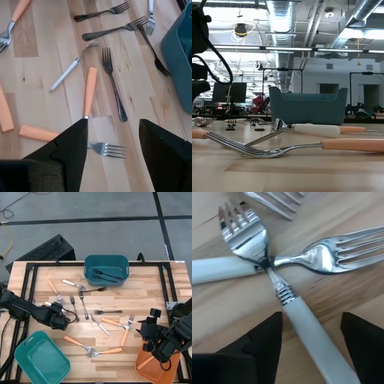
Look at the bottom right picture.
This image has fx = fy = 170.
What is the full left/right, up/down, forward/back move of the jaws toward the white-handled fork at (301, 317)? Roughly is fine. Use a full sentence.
To land the fingertips on the white-handled fork at (301, 317), translate the gripper 8 mm left, 5 mm up and 6 mm back.
